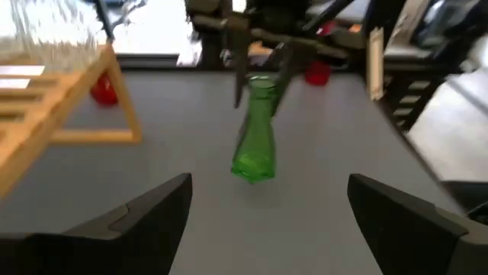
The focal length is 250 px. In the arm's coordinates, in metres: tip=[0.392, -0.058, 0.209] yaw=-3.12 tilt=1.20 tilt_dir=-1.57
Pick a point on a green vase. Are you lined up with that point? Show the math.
Green vase: at (255, 134)
Spot straight below the gripper: below the image
Offset right in the image ~ 0.004 m
Offset up in the image ~ 0.143 m
Image right, in the arm's axes = (cos(yaw), sin(yaw)) = (cos(-3.12), sin(-3.12)) = (-1.000, -0.022)
Image up, in the arm's axes = (-sin(yaw), cos(yaw)) = (0.022, -1.000)
Move = offset right * image right + offset up * image up = 0.004 * (-1.000, -0.022) + 0.143 * (0.022, -1.000) = (-0.001, -0.143) m
Goal = tip + move = (0.392, -0.058) + (-0.001, -0.143) = (0.391, -0.201) m
Length of the move = sqrt((-0.001)**2 + (-0.143)**2) = 0.143 m
Lined up (within 0.02 m)? 0.143 >= 0.02, so no
